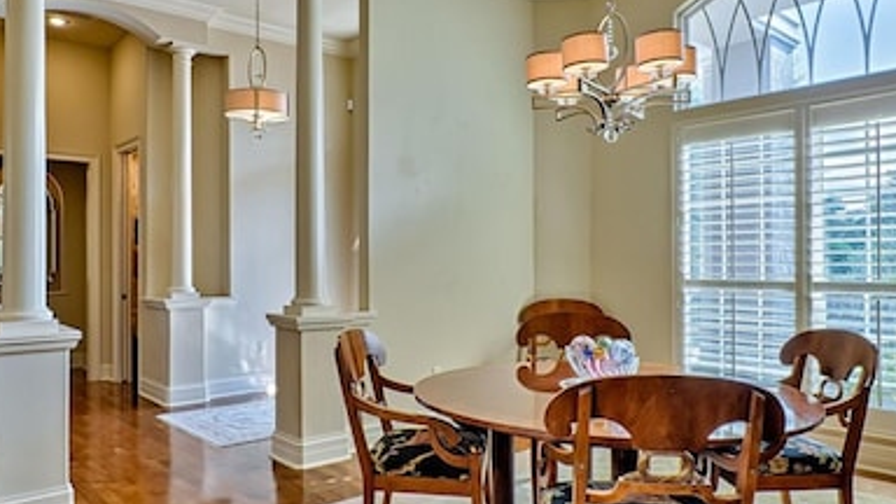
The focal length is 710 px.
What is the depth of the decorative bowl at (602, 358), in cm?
277.1
